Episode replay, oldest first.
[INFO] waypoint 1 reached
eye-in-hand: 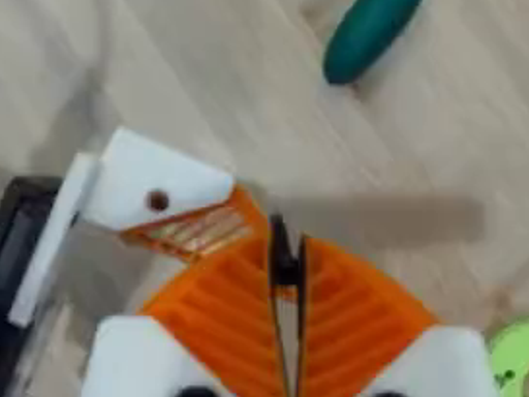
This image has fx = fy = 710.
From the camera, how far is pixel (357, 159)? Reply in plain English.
Maybe 0.467 meters.
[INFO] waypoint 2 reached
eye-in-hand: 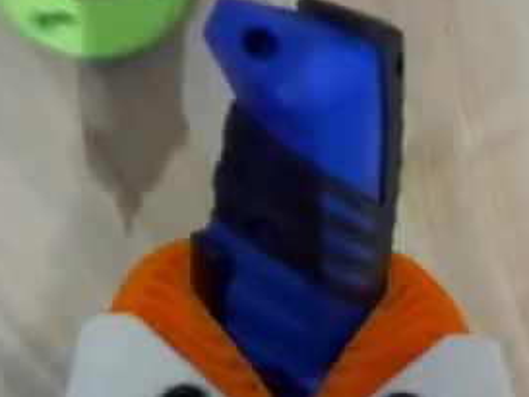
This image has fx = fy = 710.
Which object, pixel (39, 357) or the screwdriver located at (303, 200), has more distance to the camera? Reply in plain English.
The more distant is pixel (39, 357).
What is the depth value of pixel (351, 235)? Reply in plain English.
Roughly 0.167 meters.
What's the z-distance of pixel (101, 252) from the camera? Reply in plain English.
0.378 meters.
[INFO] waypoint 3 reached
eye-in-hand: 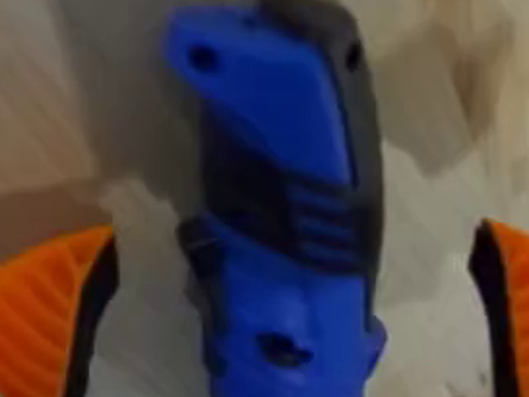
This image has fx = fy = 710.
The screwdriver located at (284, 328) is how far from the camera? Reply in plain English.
Somewhere near 0.184 meters.
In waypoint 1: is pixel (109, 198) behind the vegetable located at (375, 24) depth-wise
no
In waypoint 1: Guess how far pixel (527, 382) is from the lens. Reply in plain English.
Somewhere near 0.462 meters.
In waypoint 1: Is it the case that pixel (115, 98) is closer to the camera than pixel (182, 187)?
no
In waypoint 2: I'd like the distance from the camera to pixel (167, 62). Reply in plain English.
About 0.350 meters from the camera.
